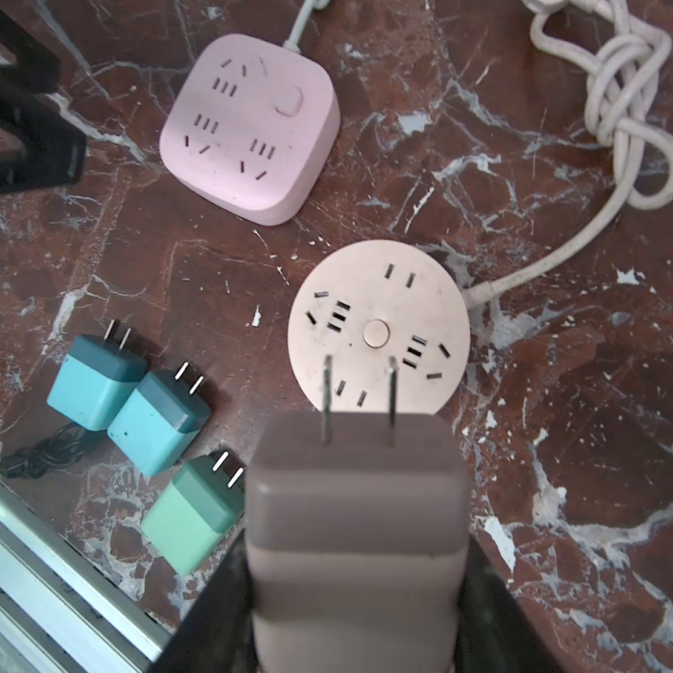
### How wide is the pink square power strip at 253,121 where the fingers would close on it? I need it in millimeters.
About 103 millimeters.

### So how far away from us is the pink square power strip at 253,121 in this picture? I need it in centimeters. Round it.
Looks like 25 centimeters.

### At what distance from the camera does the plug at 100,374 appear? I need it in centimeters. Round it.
Around 25 centimeters.

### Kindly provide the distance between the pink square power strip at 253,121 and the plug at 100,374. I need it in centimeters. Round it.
Approximately 17 centimeters.

